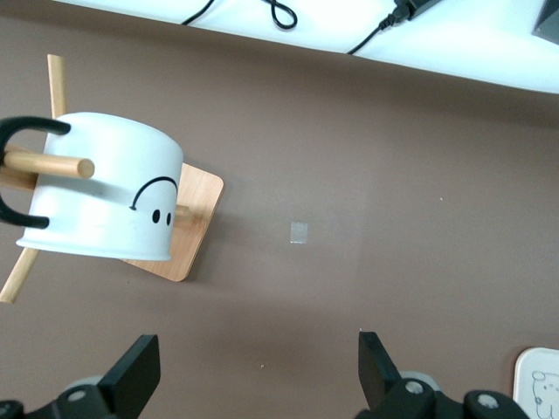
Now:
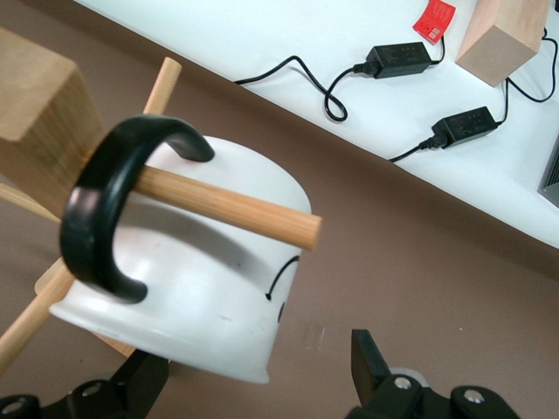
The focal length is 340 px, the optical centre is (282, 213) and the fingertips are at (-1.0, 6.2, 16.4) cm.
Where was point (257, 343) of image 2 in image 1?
[133, 237]
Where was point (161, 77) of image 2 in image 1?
[50, 69]
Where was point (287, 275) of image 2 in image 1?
[151, 192]
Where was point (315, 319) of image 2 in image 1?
[298, 217]
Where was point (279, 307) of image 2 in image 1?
[151, 213]
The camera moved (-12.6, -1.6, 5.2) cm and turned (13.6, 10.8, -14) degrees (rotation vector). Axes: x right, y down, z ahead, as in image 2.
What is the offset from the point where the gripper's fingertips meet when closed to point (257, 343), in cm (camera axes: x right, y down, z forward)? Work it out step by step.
Same point in image 1: (133, 237)
Lens distortion: small
With the camera's turn undone = (133, 237) rotated by (-13.6, -10.8, 14) degrees = (29, 276)
Parallax in x = 29 - 257 = -228 px
Pixels from centre = 29 - 282 = -253 px
Depth = (focal length × move right - pixels from centre × move ahead) / parallax = (340 × (-12.6) - (-253) × 5.2) / (-228) = (-4284 - (-1315.6)) / (-228) = -2968.4 / (-228) = 13.0 cm
Right of the camera = (x - centre x) × depth / focal length = (257 - 282) × 13.0 / 340 = -1.0 cm
Down from the camera = (y - centre y) × depth / focal length = (343 - 213) × 13.0 / 340 = 5.0 cm
Offset = (right, down, depth) - fingertips = (-1.0, 5.0, 13.0) - (-1.0, 6.2, 16.4) = (0.0, -1.2, -3.4) cm
Between the fingers? maybe
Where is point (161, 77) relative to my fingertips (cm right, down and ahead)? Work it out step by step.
Same point in image 1: (50, 69)
Lens distortion: small
With the camera's turn undone = (50, 69) rotated by (-13.6, -10.8, 14) degrees = (8, 82)
Parallax in x = 8 - 161 = -153 px
Pixels from centre = 8 - 282 = -274 px
Depth = (focal length × move right - pixels from centre × move ahead) / parallax = (340 × (-12.6) - (-274) × 5.2) / (-153) = (-4284 - (-1424.8)) / (-153) = -2859.2 / (-153) = 18.7 cm
Right of the camera = (x - centre x) × depth / focal length = (161 - 282) × 18.7 / 340 = -6.7 cm
Down from the camera = (y - centre y) × depth / focal length = (77 - 213) × 18.7 / 340 = -7.5 cm
Offset = (right, down, depth) - fingertips = (-6.7, -7.5, 18.7) - (-1.0, 6.2, 16.4) = (-5.7, -13.7, 2.3) cm
Between the fingers? no
